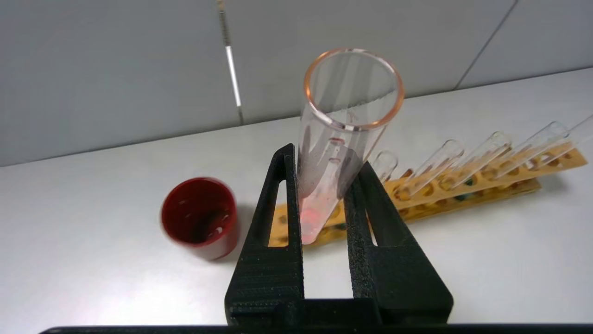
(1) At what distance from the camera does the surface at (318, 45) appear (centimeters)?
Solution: 40.7 centimeters.
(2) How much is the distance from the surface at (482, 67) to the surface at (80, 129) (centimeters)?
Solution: 66.3 centimeters.
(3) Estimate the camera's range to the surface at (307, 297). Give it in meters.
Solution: 0.372 meters.
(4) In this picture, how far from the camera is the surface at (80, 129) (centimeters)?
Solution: 43.2 centimeters.
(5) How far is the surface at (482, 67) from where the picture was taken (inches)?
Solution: 20.7 inches.
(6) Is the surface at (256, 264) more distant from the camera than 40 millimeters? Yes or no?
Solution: Yes.
